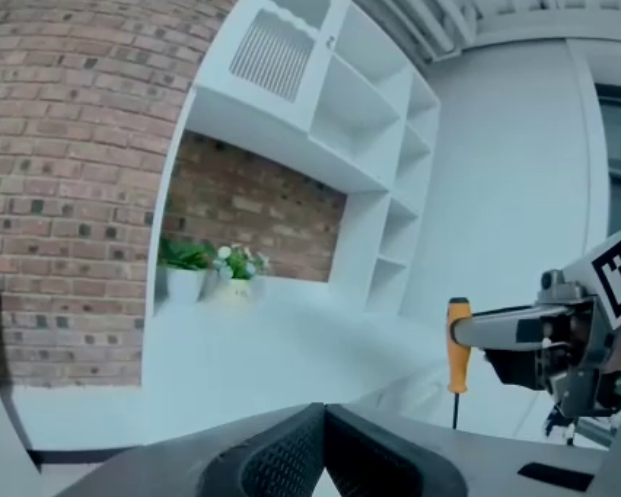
1. Pick the nearer of the screwdriver and the spot at pixel (185, 400).
The screwdriver, by the look of it.
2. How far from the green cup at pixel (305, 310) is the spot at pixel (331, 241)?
I don't see any green cup in this image.
3. Compute the depth of the spot at pixel (283, 400) in camera coordinates.
9.8 inches, roughly.
4. From the camera, how far is the spot at pixel (490, 172)?
Estimated at 40.3 inches.
